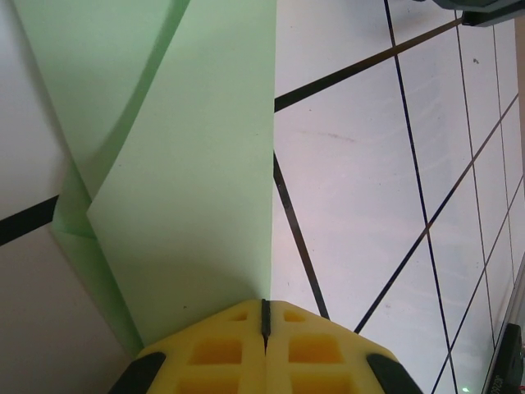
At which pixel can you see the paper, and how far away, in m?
(189,188), 0.080 m

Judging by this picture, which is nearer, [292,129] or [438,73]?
[292,129]

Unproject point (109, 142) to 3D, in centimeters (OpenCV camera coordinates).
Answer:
(-3.2, -1.2, 6.8)

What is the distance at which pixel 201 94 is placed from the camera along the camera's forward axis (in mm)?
82

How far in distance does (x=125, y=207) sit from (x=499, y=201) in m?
0.353

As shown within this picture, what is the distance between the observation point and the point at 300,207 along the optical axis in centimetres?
11.1

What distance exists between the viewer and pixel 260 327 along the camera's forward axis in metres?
0.074

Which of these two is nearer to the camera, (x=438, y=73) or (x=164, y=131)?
(x=164, y=131)

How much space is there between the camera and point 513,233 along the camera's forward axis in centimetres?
36.0

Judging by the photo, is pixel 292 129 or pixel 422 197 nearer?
pixel 292 129

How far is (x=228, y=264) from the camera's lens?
0.089 m

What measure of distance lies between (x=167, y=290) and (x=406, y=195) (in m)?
0.136

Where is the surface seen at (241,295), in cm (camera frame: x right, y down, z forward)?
(-0.6, 2.8, 9.3)

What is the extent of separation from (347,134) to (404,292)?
0.308 feet

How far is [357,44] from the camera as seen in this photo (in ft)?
0.434

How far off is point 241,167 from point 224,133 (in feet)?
0.035

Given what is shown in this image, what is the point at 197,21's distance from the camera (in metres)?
0.080

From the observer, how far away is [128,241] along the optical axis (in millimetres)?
71
